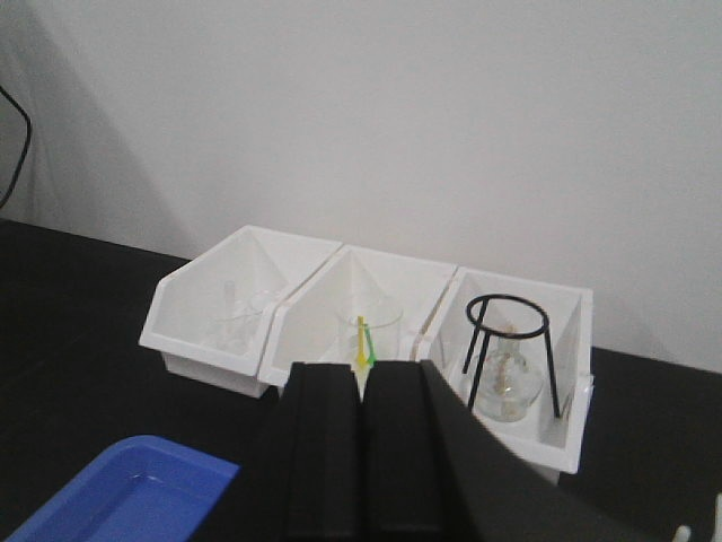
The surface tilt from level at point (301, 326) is 85°.
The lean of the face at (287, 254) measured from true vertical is 8°.
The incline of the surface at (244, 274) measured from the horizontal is 76°.
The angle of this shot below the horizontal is 28°.
